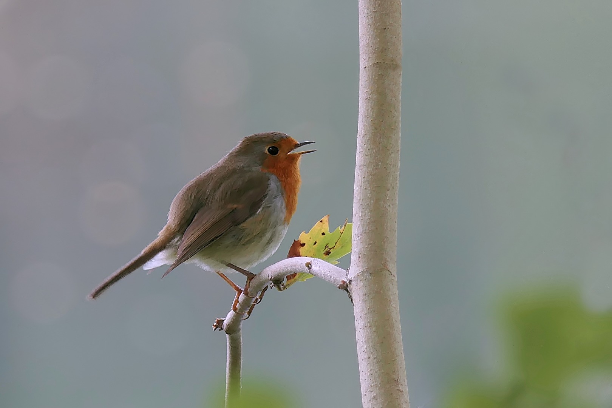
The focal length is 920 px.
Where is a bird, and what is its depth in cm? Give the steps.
Position in the image: (229, 213)
Opposite edges: (91, 299), (313, 141)
Apparent span = √((313 - 91)² + (299 - 141)²) = 272 px
True span ≈ 13.0 cm
Depth = focal length × true span / apparent span = 920 × 13.0 / 272 = 44.0 cm
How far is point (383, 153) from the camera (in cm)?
27.5
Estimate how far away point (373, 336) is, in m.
0.253
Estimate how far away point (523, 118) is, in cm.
61.8
